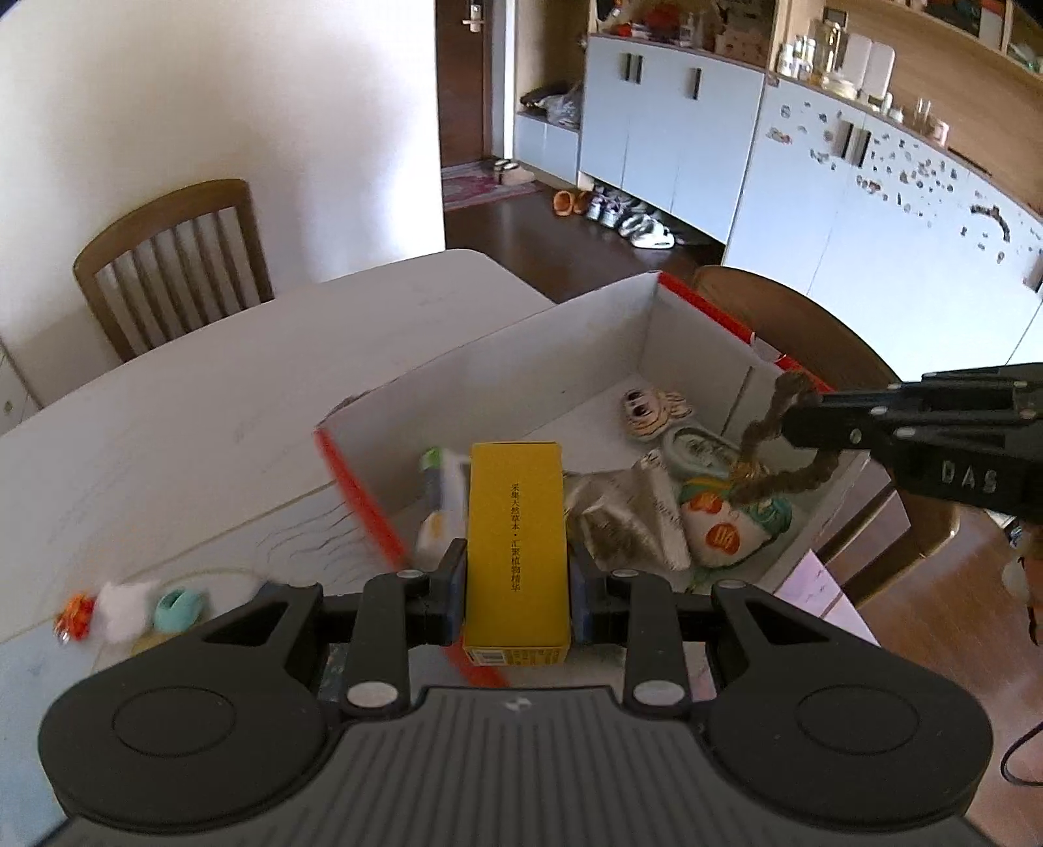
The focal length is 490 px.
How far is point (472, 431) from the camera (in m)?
0.33
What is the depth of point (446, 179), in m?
2.60
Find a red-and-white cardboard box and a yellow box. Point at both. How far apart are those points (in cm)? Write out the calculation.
Red-and-white cardboard box: pixel (548, 378), depth ≈ 34.8 cm
Yellow box: pixel (515, 616), depth ≈ 12.3 cm
Difference across the image ≈ 9.2 cm
Depth difference = 34.8 - 12.3 = 22.5 cm
Distance = sqrt(difference across the image^2 + depth difference^2) = sqrt(9.2^2 + 22.5^2) = 24.3 cm
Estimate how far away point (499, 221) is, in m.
2.29
